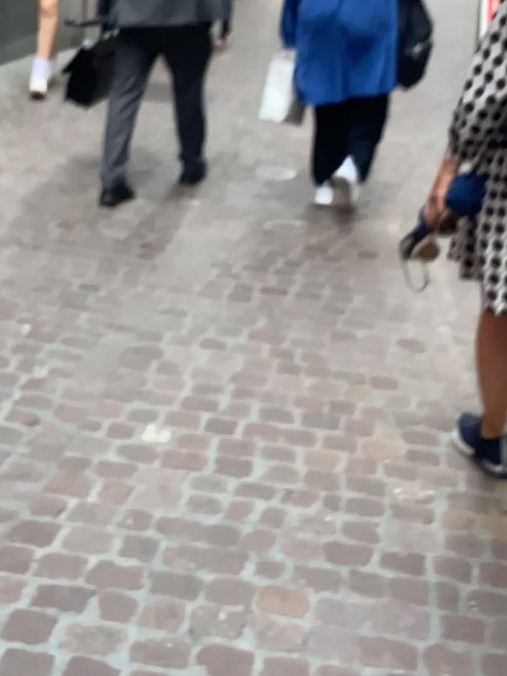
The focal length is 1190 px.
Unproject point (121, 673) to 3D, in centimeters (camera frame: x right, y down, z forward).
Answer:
(-24, 60, 220)

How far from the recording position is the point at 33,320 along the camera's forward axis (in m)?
3.77

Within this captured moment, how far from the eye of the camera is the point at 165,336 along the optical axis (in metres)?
3.77

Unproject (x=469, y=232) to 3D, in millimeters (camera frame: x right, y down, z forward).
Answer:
(477, -234, 2630)

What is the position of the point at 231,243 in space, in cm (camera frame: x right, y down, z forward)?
(-9, -38, 476)

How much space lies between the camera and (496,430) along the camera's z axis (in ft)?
9.93

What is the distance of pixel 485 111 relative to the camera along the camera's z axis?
2.48m

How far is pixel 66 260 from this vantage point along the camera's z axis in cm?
438

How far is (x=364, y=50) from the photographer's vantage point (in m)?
4.85

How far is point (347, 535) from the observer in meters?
2.74

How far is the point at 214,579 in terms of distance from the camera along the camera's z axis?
2.52 metres

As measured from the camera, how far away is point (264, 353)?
370cm
